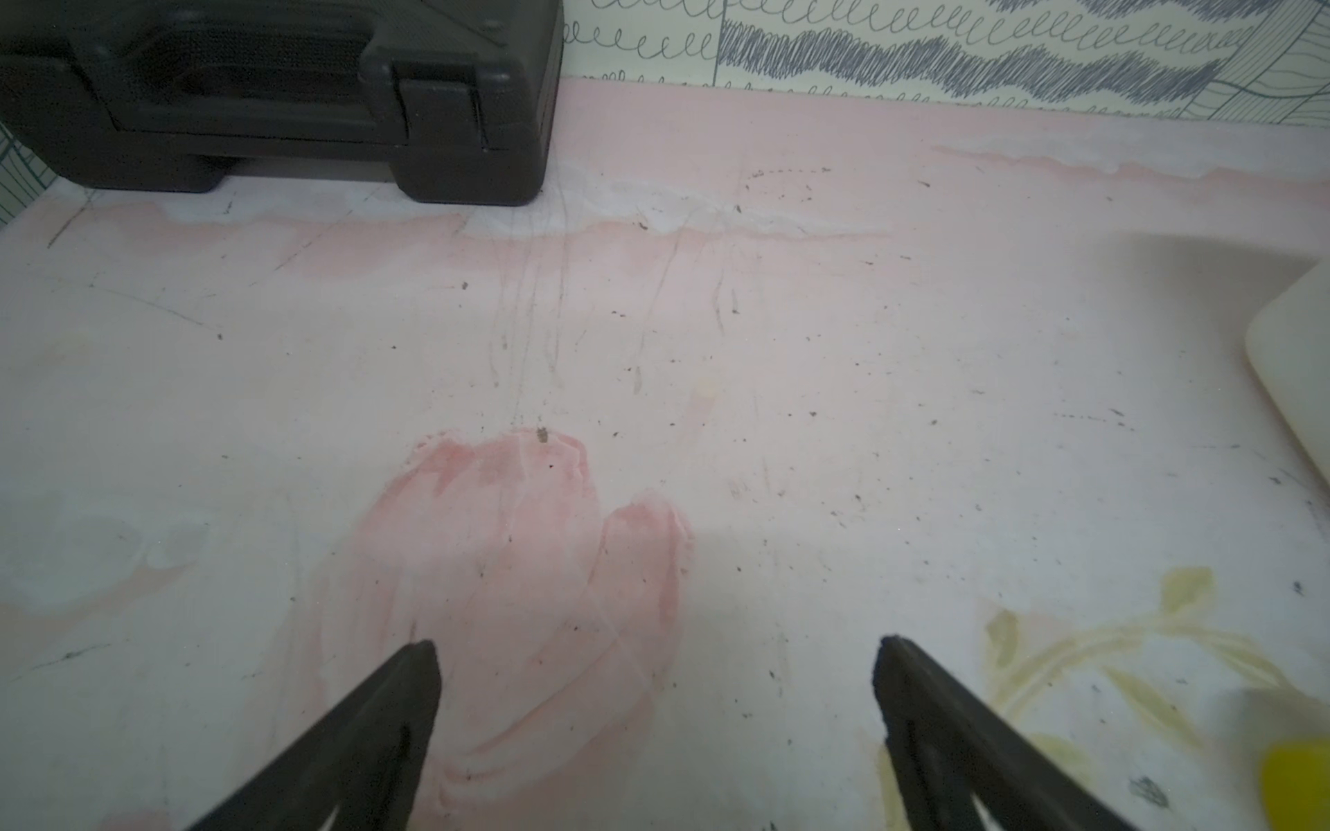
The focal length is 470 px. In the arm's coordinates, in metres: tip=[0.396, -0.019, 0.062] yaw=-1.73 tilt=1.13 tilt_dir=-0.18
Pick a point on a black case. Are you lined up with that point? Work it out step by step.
Black case: at (145, 91)
Spot straight below the gripper: (650, 703)
Error right in the image: about -0.218 m
Error up in the image: about 0.204 m
Image right, in the arm's axes = (cos(yaw), sin(yaw)) = (cos(-1.73), sin(-1.73)) = (-0.159, -0.987)
Image up, in the arm's axes = (-sin(yaw), cos(yaw)) = (0.987, -0.159)
Move = error right * image right + error up * image up = -0.218 * (-0.159, -0.987) + 0.204 * (0.987, -0.159) = (0.236, 0.183) m
New position = tip + move = (0.396, -0.019) + (0.236, 0.183) = (0.632, 0.164) m
Length of the move = sqrt(0.236^2 + 0.183^2) = 0.299 m
Lined up (within 0.02 m)? 0.299 >= 0.02, so no
